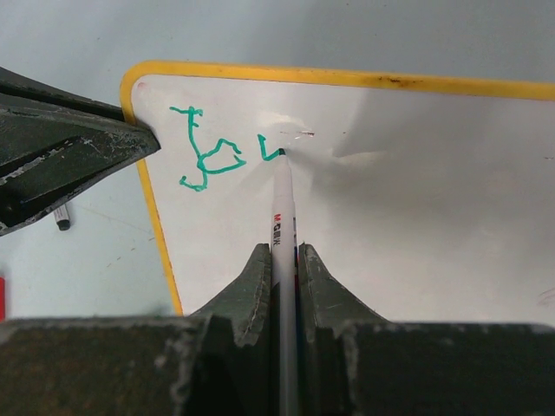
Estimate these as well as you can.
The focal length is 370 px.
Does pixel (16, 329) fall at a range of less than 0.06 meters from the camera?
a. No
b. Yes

b

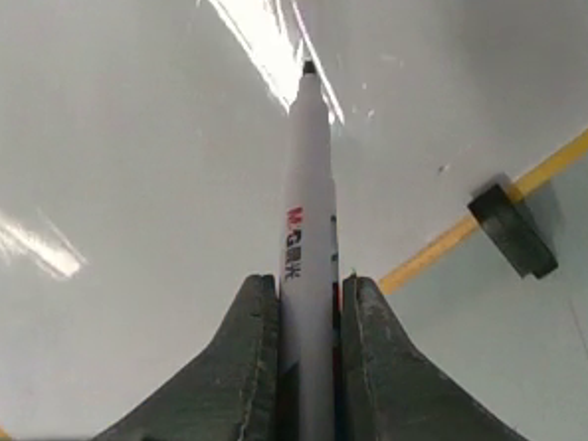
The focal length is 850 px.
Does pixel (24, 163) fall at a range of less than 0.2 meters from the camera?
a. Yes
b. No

b

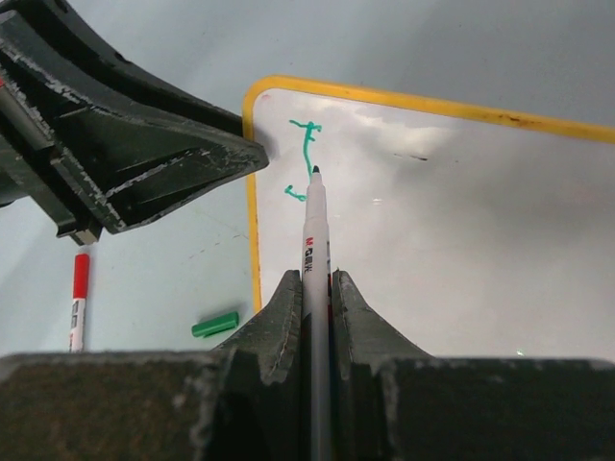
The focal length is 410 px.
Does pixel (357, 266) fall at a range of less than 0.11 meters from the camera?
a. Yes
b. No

b

